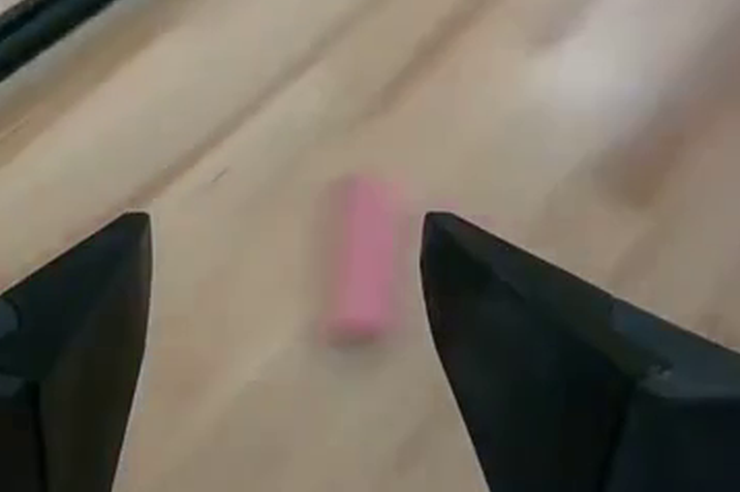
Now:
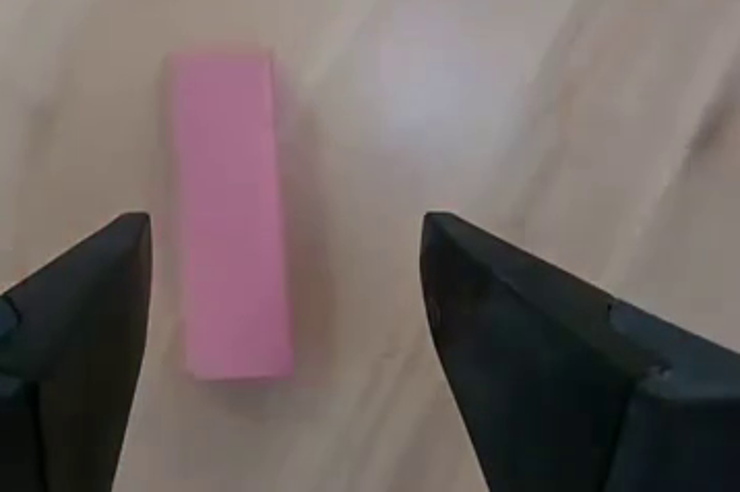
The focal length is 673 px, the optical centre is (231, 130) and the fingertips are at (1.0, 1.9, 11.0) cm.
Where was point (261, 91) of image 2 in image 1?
[382, 204]
